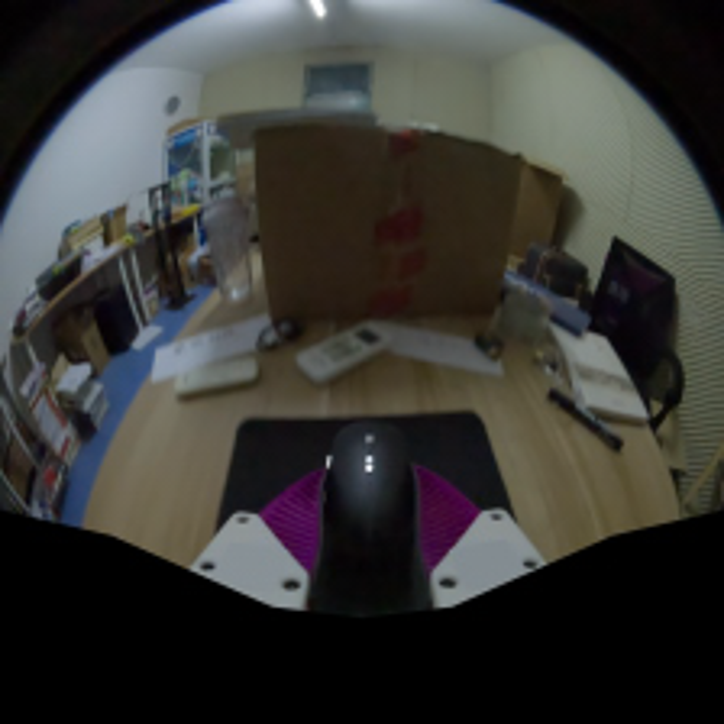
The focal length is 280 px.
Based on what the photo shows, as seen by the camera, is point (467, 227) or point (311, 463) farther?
point (467, 227)

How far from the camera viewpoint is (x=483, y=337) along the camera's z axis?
0.41 m

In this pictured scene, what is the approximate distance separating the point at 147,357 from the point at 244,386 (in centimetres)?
178.4

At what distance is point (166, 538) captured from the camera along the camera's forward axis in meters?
0.17

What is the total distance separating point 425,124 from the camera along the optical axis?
231.6 cm

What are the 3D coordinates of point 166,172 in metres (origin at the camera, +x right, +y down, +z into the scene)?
(-2.224, -2.135, 2.003)

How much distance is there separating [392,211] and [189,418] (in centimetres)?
37.3

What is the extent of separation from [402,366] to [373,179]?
10.06 inches

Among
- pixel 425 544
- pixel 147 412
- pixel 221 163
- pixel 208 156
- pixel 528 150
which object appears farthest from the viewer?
pixel 221 163

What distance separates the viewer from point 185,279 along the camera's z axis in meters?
2.35

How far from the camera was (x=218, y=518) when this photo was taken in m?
0.19

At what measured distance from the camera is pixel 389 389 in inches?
13.19

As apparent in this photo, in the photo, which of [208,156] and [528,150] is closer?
[528,150]

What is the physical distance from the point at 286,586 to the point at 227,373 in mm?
308

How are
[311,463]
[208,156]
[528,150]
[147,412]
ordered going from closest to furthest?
[311,463] < [147,412] < [528,150] < [208,156]

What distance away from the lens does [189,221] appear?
7.468 ft

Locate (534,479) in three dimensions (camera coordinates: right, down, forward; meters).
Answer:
(0.176, 0.121, 0.230)

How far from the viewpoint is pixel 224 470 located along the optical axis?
236mm

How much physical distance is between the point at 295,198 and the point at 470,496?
395 millimetres

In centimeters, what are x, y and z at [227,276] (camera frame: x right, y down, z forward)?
(-25.2, -15.9, 47.0)

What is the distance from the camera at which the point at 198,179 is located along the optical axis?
2.20 meters

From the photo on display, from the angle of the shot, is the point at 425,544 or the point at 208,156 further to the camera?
the point at 208,156

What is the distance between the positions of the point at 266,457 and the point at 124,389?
5.627 ft
